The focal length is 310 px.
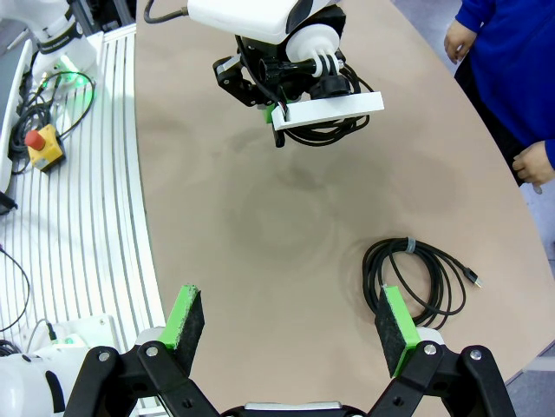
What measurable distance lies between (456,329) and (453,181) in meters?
0.225

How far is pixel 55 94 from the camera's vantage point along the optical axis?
26.08 inches

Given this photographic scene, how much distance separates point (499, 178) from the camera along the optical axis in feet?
1.453

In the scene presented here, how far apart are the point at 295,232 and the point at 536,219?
1.784 meters

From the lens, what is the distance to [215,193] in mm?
423

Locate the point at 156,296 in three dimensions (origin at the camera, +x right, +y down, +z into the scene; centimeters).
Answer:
(-20.9, 14.1, 50.8)

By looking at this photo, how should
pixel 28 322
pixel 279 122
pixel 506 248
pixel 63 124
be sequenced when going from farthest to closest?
1. pixel 63 124
2. pixel 28 322
3. pixel 506 248
4. pixel 279 122

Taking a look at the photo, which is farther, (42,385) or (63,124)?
(63,124)

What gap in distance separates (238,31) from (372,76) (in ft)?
1.373

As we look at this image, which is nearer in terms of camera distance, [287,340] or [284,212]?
[287,340]

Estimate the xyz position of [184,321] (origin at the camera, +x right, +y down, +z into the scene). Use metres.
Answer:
(-0.033, 0.038, 0.106)

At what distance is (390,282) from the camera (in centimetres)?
38.5

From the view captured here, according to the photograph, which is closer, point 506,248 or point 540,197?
point 506,248

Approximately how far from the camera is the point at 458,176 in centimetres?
44.1

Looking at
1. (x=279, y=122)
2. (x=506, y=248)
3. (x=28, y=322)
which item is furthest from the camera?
(x=28, y=322)

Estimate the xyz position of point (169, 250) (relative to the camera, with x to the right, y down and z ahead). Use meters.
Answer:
(-0.141, 0.046, 0.395)

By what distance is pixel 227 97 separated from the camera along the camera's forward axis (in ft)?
1.579

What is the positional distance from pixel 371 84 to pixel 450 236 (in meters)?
0.288

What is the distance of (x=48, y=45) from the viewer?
56.4 cm

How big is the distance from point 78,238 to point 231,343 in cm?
40.6

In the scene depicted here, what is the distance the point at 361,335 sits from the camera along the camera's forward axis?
36.2 cm

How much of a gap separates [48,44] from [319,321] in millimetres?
872

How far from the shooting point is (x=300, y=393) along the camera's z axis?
337 mm
